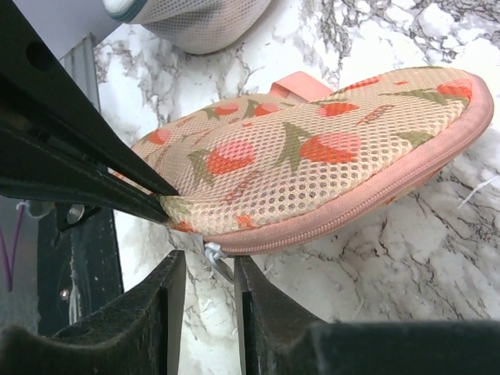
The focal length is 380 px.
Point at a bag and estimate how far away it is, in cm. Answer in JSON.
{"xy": [284, 160], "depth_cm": 14.7}
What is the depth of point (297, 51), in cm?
38.2
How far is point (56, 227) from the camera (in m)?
0.475
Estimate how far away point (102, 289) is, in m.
0.389
